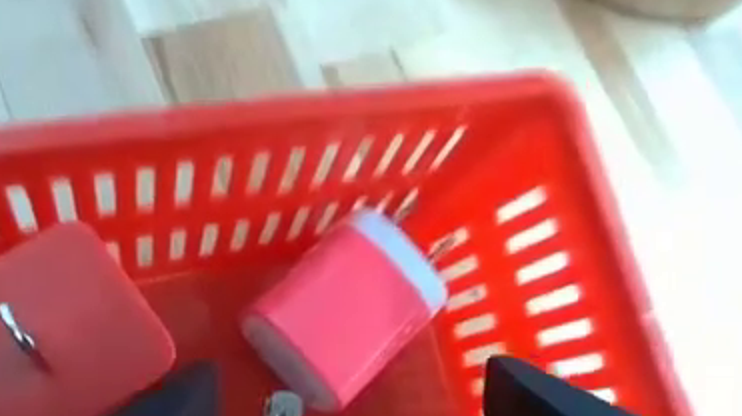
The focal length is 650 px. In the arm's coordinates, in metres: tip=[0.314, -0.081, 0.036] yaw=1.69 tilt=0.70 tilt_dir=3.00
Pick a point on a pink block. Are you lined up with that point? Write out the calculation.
Pink block: at (355, 301)
Spot straight below the gripper: (333, 396)
Error right in the picture ≈ 0.003 m
Error up in the picture ≈ 0.019 m
Picture right, in the arm's axes = (cos(yaw), sin(yaw)) = (cos(1.69), sin(1.69)) = (-0.119, 0.993)
Picture up, in the arm's axes = (-sin(yaw), cos(yaw)) = (-0.993, -0.119)
Move = error right * picture right + error up * picture up = 0.003 * (-0.119, 0.993) + 0.019 * (-0.993, -0.119) = (-0.019, 0.001) m
Target = tip + move = (0.314, -0.081) + (-0.019, 0.001) = (0.295, -0.080) m
Length of the move = sqrt((-0.019)^2 + 0.001^2) = 0.019 m
Lined up (within 0.02 m)? 0.019 < 0.02, so yes
